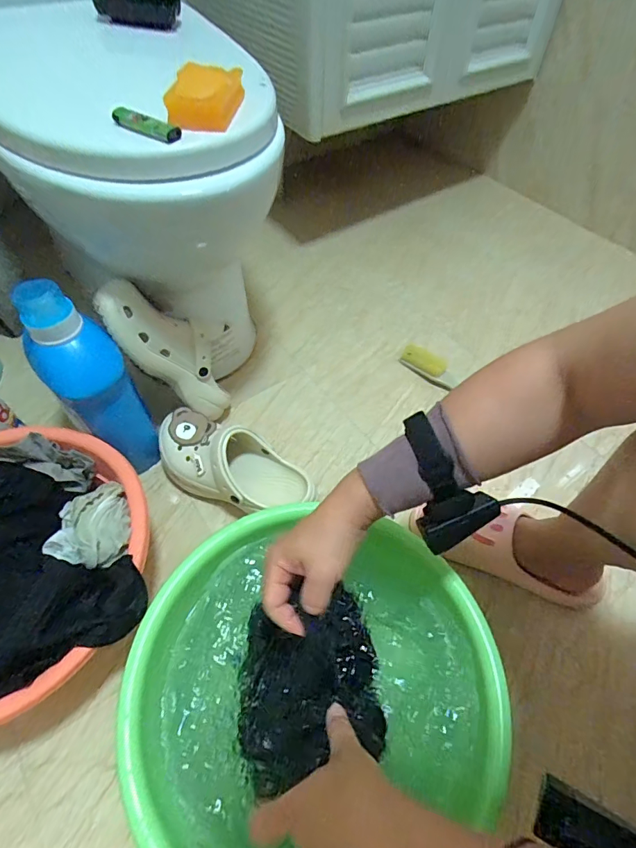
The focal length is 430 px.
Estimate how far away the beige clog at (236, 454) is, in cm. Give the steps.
Endpoints: (158, 440), (314, 495)
True span: about 24.9 cm
Apparent span = sqrt((314 - 158)^2 + (495 - 440)^2) = 165 px
Distance from the camera = focal length * true span / apparent span = 430 * 24.9 / 165 = 64.9 cm
